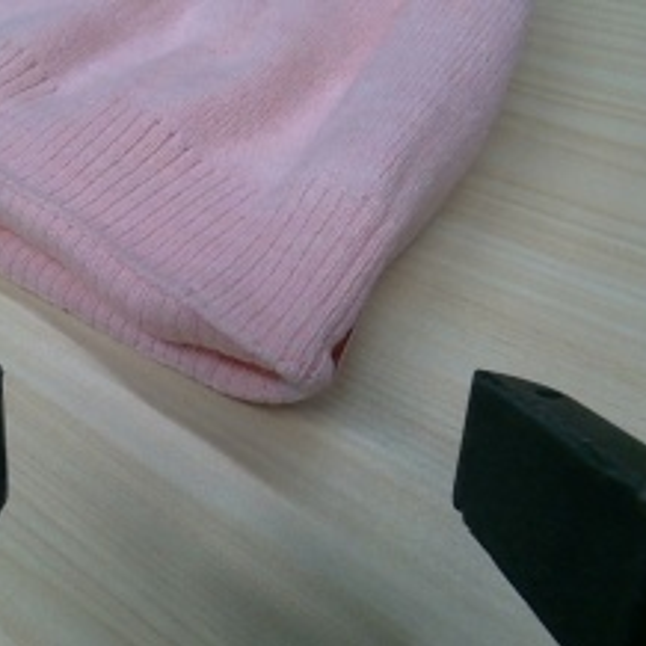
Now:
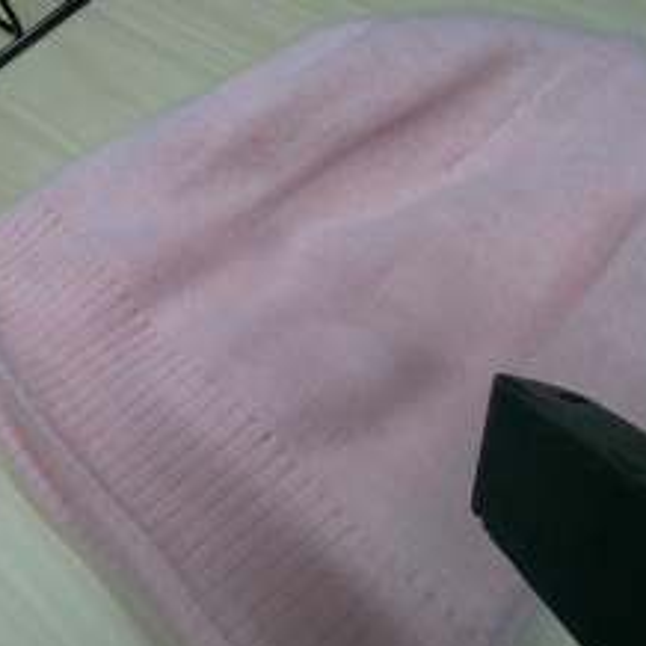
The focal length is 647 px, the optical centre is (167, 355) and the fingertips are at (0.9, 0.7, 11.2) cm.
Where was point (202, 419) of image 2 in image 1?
[111, 128]
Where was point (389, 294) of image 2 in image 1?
[270, 16]
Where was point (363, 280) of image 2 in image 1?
[246, 15]
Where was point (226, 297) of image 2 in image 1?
[126, 61]
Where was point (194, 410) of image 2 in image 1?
[102, 123]
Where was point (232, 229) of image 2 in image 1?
[127, 6]
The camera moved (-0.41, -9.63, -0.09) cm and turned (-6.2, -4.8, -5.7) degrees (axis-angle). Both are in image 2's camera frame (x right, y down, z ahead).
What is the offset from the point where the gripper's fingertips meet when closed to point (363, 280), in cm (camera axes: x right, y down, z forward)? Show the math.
Same point in image 1: (246, 15)
Lens distortion: small
Without the rotation = (246, 15) rotated by (6.2, 4.8, 5.7) degrees = (349, -73)
Shift in y = -73 − 280 = -353 px
Pixels from centre = -73 − 355 = -428 px
Depth = (focal length × move down − pixels from centre × move ahead) / shift = (647 × (-9.63) − (-428) × (-0.09)) / (-353) = (-6230.61 − 38.52) / (-353) = -6269.13 / (-353) = 17.8 cm
Right of the camera = (x − centre x) × depth / focal length = (363 − 167) × 17.8 / 647 = 5.4 cm
Down from the camera = (y − centre y) × depth / focal length = (280 − 355) × 17.8 / 647 = -2.1 cm
Offset = (right, down, depth) − fingertips = (5.4, -2.1, 17.8) − (0.9, 0.7, 11.2) = (4.5, -2.8, 6.6) cm
Between the fingers? no
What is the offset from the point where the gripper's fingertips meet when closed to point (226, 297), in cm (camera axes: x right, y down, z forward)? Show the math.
Same point in image 1: (126, 61)
Lens distortion: small
Without the rotation = (126, 61) rotated by (6.2, 4.8, 5.7) degrees = (214, -28)
Shift in y = -28 − 297 = -325 px
Pixels from centre = -28 − 355 = -383 px
Depth = (focal length × move down − pixels from centre × move ahead) / shift = (647 × (-9.63) − (-383) × (-0.09)) / (-325) = (-6230.61 − 34.47) / (-325) = -6265.08 / (-325) = 19.3 cm
Right of the camera = (x − centre x) × depth / focal length = (226 − 167) × 19.3 / 647 = 1.8 cm
Down from the camera = (y − centre y) × depth / focal length = (297 − 355) × 19.3 / 647 = -1.7 cm
Offset = (right, down, depth) − fingertips = (1.8, -1.7, 19.3) − (0.9, 0.7, 11.2) = (0.9, -2.4, 8.1) cm
Between the fingers? no
